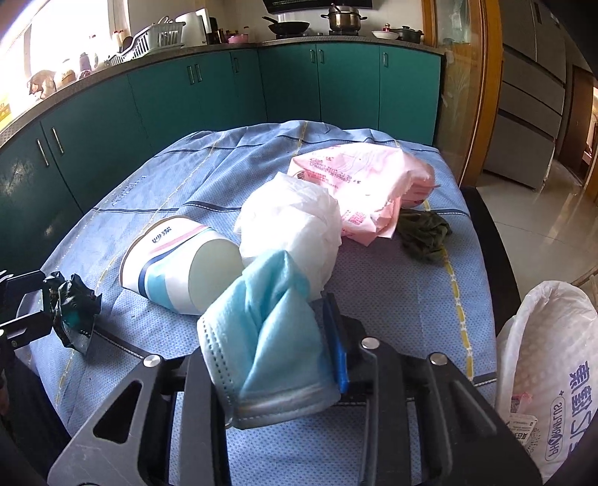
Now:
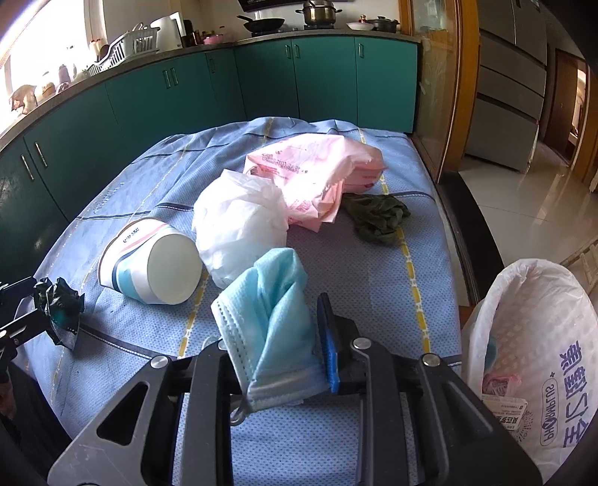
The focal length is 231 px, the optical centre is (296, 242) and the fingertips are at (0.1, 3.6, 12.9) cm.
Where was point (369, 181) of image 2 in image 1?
[420, 197]
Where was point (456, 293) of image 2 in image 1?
[492, 312]
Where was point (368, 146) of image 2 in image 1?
[424, 163]
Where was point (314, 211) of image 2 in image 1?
[370, 224]
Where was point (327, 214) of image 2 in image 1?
[384, 229]
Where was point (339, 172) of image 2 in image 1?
[400, 187]
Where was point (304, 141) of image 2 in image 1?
[358, 150]
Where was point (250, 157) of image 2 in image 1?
[296, 160]
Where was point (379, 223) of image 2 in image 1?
[428, 240]
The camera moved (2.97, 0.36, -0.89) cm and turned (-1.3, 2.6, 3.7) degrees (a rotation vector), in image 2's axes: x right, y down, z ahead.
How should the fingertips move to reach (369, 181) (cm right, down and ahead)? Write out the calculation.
Match in image 1: (420, 197)
Lens distortion: too large to triangulate
Estimated depth ≈ 17.1 cm
Right of the camera ≈ 5.7 cm
Down from the camera ≈ -4.9 cm
Offset = (right, down, depth) − fingertips = (5.7, -4.9, 17.1) − (0.1, 3.6, 12.9) = (5.6, -8.5, 4.2) cm
If I closed now, would that point be between the fingertips? no
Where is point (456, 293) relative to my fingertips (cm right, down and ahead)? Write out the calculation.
Match in image 1: (492, 312)
Lens distortion: too large to triangulate
Estimated depth ≈ 13.7 cm
Right of the camera ≈ 11.8 cm
Down from the camera ≈ 3.8 cm
Offset = (right, down, depth) − fingertips = (11.8, 3.8, 13.7) − (0.1, 3.6, 12.9) = (11.7, 0.2, 0.8) cm
If I closed now, would that point be between the fingertips? no
